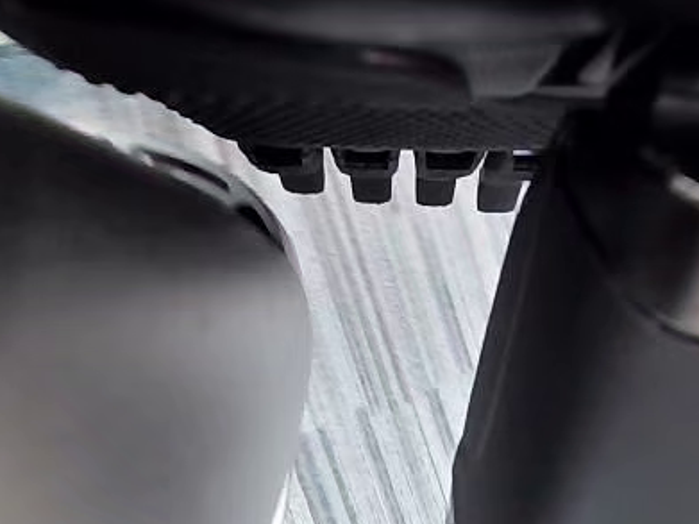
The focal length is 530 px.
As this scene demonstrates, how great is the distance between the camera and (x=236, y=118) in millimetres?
73

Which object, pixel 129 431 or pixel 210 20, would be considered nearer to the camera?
pixel 210 20

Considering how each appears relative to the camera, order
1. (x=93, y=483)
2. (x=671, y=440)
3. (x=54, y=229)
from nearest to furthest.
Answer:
1. (x=671, y=440)
2. (x=93, y=483)
3. (x=54, y=229)

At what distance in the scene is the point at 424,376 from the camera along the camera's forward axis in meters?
0.67

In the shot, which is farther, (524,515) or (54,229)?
(54,229)

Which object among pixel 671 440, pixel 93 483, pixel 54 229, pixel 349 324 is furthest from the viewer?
pixel 349 324

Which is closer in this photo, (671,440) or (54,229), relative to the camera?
(671,440)

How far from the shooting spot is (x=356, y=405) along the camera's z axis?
643 millimetres

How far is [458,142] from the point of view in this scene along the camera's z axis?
72 mm

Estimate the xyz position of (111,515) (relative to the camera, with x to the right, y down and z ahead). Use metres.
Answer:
(-0.029, 0.031, 0.069)

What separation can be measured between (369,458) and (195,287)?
22.99 inches

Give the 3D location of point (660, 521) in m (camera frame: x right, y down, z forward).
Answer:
(0.029, 0.025, 0.047)

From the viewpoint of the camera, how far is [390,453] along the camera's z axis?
65.3 centimetres

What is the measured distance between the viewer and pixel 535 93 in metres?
0.05

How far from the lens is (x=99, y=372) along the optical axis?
0.226ft

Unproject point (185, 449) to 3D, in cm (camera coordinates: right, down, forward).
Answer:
(-2.8, 3.2, 9.5)

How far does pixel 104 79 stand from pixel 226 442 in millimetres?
71

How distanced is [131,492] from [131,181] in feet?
0.19

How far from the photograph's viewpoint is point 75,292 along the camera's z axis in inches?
3.27

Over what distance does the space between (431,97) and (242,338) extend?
0.272 ft

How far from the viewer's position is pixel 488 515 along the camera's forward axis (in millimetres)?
63

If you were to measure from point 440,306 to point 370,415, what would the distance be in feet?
0.53
